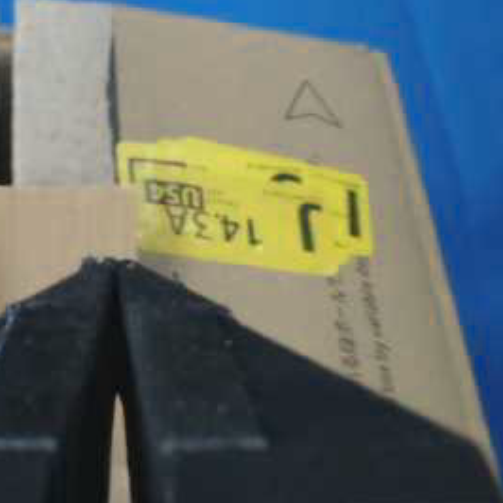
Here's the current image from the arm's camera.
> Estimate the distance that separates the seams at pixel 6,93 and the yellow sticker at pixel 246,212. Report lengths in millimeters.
~64 millimeters
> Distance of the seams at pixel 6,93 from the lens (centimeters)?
It's about 29.5 centimeters away.
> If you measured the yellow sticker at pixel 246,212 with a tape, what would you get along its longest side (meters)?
Estimated 0.058 meters.
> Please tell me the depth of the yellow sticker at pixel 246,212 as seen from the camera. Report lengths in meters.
0.287 meters.
